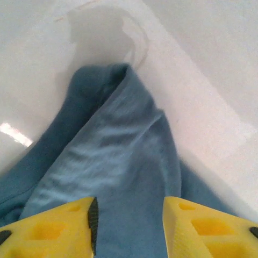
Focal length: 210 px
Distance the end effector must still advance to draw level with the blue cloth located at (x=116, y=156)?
The forward distance from the fingertips along the approach axis to the blue cloth located at (x=116, y=156) is 3.9 cm.
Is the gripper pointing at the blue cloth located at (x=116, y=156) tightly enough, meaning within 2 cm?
yep
